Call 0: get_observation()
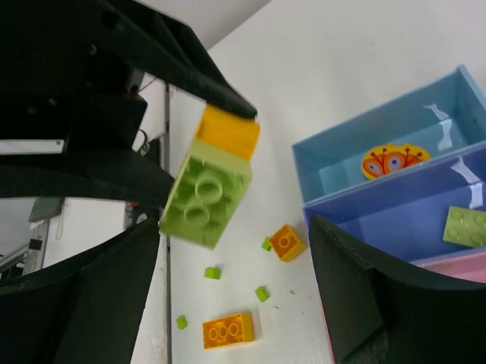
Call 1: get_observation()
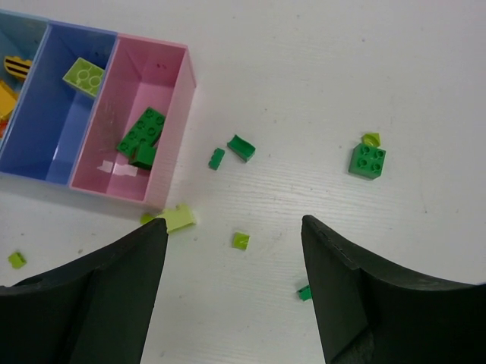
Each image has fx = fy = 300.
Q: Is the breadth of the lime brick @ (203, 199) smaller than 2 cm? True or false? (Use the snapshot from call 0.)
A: false
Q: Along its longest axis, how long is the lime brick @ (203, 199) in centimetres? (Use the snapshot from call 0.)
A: The real-world length of the lime brick @ (203, 199) comes to approximately 5.0 cm.
